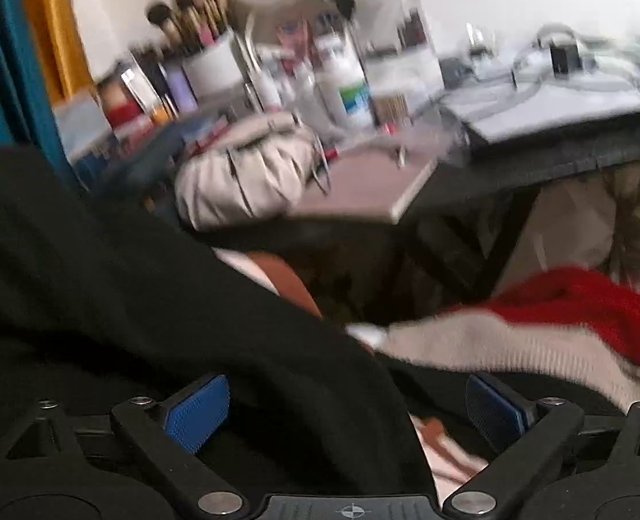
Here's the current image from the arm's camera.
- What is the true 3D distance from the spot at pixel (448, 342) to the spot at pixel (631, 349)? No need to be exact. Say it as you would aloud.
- twenty-two centimetres
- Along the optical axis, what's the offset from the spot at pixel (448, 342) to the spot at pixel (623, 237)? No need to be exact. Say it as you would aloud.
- fifty-two centimetres
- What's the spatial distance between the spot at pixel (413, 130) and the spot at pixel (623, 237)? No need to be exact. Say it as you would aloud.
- seventy-one centimetres
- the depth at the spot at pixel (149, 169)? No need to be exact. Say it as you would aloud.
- sixty-three centimetres
